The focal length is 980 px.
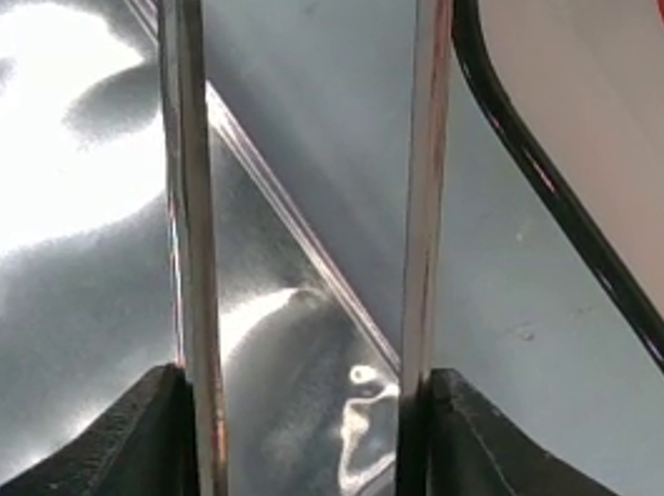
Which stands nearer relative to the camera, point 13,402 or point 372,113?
point 372,113

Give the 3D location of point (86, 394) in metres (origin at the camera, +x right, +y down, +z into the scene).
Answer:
(-0.057, 0.034, 0.225)

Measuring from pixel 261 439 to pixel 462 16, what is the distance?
0.106 m

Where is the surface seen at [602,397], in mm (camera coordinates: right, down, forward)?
(61, 34, 221)

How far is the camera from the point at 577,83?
7.80 inches

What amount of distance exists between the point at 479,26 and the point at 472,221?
1.81 inches

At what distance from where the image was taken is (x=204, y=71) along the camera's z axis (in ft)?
0.668

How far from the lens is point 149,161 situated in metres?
0.208

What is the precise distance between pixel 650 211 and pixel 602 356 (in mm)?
35

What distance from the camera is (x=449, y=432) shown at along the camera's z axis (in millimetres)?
117

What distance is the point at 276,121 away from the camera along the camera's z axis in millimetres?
207

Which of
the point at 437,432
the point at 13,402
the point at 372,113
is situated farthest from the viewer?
the point at 13,402

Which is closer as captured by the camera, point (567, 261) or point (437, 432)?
point (437, 432)

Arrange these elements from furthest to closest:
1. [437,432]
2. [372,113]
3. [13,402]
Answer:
1. [13,402]
2. [372,113]
3. [437,432]

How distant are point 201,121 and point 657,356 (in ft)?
0.348

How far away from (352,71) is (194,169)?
39 mm

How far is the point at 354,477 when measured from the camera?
0.751ft

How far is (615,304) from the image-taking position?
0.657 feet

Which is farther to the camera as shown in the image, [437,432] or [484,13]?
[484,13]

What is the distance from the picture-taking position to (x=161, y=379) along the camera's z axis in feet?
0.447

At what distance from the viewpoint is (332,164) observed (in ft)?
0.685

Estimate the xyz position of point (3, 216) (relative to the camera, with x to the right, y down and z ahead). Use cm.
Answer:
(-7.2, -0.7, 21.4)

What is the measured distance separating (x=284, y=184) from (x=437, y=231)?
0.113 ft
